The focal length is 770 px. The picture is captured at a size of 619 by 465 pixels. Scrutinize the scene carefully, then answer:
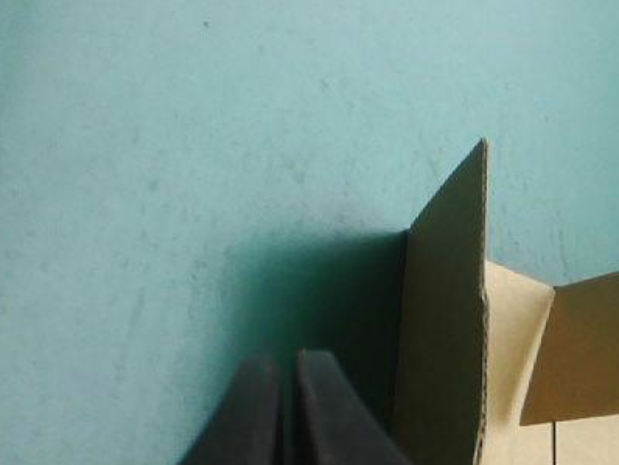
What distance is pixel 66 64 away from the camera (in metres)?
0.303

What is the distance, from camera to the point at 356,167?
38.3 centimetres

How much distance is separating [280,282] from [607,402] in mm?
150

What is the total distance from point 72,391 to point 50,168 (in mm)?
83

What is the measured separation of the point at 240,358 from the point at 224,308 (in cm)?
2.1

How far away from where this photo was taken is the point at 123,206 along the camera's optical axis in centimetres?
30.2

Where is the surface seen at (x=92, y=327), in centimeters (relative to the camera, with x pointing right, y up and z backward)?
(-8.0, -3.5, -28.2)

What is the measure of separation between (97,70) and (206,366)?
12.8 cm

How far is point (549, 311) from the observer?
43.3 centimetres

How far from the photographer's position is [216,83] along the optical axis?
345mm

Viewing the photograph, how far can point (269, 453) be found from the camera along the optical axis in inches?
3.55

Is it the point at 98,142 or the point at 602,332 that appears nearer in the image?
the point at 98,142

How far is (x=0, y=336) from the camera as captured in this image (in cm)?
26.2

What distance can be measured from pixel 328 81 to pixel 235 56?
5.5 centimetres

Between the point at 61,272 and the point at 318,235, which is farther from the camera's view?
the point at 318,235

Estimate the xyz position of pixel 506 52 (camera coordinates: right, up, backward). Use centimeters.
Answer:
(12.3, 11.3, -48.5)

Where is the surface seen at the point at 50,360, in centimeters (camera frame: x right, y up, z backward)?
(-9.1, -4.5, -27.0)

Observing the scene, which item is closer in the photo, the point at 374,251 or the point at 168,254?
the point at 168,254

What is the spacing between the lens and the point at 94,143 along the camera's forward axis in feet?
0.989

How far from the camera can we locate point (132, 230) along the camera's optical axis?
302 mm

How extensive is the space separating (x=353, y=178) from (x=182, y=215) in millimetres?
99
